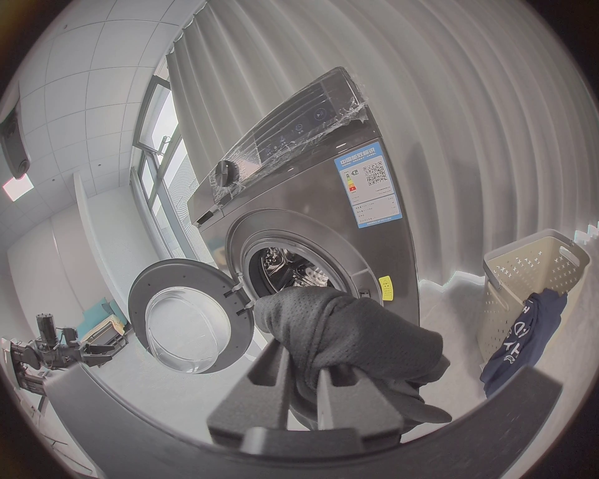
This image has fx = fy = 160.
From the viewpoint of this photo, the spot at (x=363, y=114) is 6.4 in away.
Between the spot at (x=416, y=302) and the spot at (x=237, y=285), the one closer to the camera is the spot at (x=416, y=302).
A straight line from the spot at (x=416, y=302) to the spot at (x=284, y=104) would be 15.6 in long.
